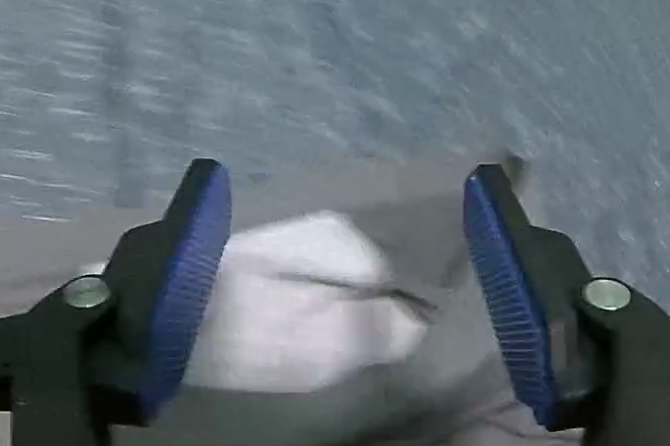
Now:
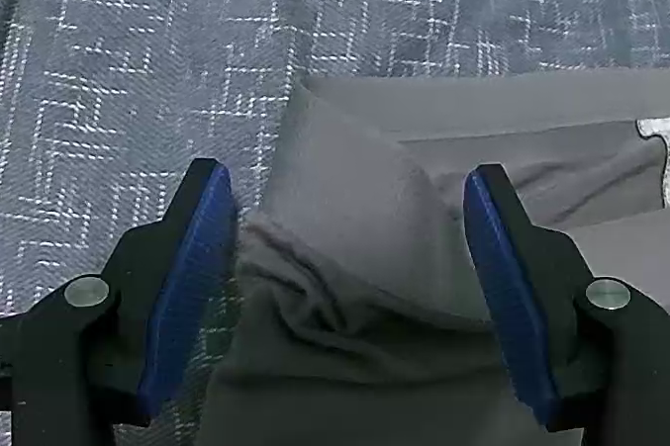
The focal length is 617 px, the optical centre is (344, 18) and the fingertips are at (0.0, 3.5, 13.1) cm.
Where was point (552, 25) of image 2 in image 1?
[47, 179]
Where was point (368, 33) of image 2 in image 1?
out of view
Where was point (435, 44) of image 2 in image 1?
out of view
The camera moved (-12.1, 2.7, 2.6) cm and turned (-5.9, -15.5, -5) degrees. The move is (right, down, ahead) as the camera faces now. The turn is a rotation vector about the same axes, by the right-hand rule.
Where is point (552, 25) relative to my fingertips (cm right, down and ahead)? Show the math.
In image 1: (47, 179)
Lens distortion: too large to triangulate
Depth by eye ~ 19.4 cm
Right of the camera ~ 6.8 cm
Down from the camera ~ 0.2 cm
Offset = (right, down, depth) - fingertips = (6.8, 0.2, 19.4) - (0.0, 3.5, 13.1) = (6.8, -3.3, 6.3) cm
Would the fingertips close on that exact spot? no
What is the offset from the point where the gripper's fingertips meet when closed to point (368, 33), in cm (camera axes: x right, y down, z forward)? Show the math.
In image 1: out of view, so can't triangulate
Depth by eye ~ 17.5 cm
Right of the camera = (x - centre x) * depth / focal length = (368 - 344) * 17.5 / 617 = 0.7 cm
Down from the camera = (y - centre y) * depth / focal length = (33 - 18) * 17.5 / 617 = 0.4 cm
Offset = (right, down, depth) - fingertips = (0.7, 0.4, 17.5) - (0.0, 3.5, 13.1) = (0.7, -3.1, 4.4) cm
Would the fingertips close on that exact spot? no
